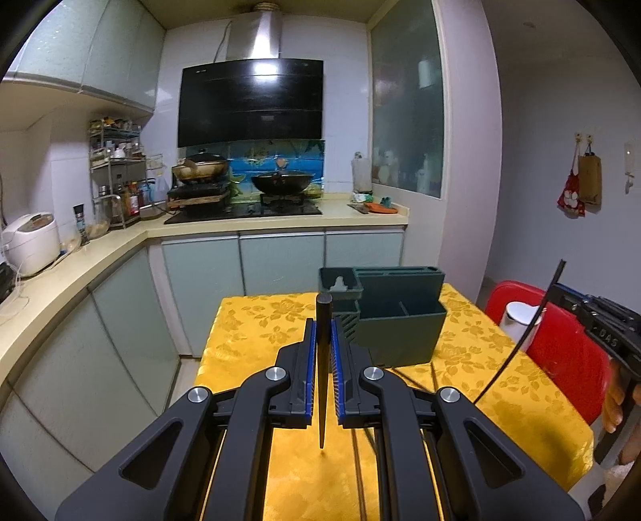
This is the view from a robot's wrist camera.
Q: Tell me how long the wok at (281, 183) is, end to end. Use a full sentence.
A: The physical length of the wok at (281, 183) comes to roughly 277mm.
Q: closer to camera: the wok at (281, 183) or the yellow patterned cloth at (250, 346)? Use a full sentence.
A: Of the yellow patterned cloth at (250, 346) and the wok at (281, 183), the one nearer the lens is the yellow patterned cloth.
